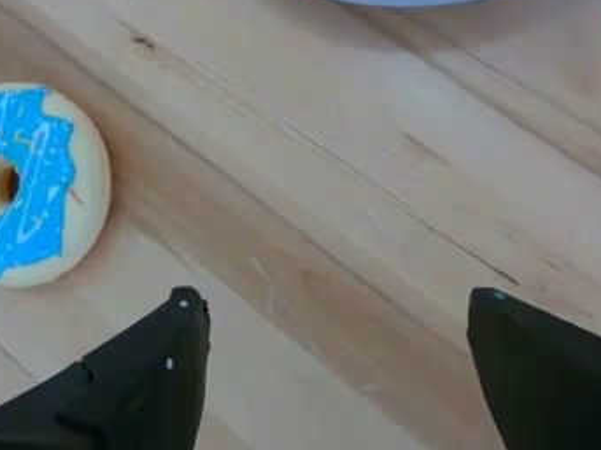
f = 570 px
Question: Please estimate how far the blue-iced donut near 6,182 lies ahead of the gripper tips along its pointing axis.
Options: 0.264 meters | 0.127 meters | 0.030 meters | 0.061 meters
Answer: 0.127 meters

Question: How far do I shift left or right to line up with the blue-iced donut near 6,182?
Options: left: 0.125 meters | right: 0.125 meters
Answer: left: 0.125 meters

